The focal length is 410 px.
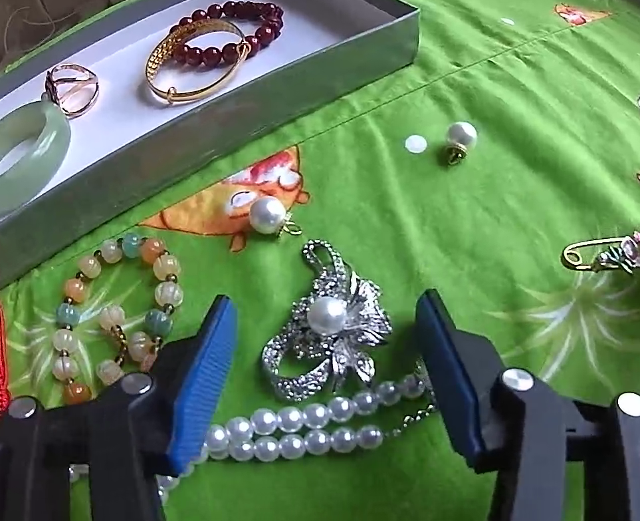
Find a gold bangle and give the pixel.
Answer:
[187,64]

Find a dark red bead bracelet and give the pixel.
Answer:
(265, 34)

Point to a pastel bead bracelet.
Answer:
(114, 318)

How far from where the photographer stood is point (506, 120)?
168 millimetres

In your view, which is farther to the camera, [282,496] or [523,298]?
[523,298]

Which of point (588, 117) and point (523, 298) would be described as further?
point (588, 117)

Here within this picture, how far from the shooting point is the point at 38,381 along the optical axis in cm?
12.4

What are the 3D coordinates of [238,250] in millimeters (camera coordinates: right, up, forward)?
(-29, 3, 147)

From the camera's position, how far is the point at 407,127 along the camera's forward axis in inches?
6.78

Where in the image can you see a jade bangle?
(15, 158)

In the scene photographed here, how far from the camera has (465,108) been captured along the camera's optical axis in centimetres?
17.5

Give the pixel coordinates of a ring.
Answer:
(74, 90)

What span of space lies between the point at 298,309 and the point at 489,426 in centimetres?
7.6

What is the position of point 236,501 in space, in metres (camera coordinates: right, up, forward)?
(-0.024, -0.071, 0.104)

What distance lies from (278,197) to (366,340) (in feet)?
0.220

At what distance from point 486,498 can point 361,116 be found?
0.528 feet

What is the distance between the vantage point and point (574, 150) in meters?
0.155

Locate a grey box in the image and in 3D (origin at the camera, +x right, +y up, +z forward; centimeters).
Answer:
[302,90], at (-0.8, 7.4, 16.9)

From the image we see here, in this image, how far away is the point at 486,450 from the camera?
0.065 metres

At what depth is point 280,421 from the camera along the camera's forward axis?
11.1 centimetres

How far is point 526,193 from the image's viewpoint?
0.485 feet

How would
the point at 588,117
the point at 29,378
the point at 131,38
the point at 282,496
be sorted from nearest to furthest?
the point at 282,496, the point at 29,378, the point at 588,117, the point at 131,38

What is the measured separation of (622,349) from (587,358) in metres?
0.016
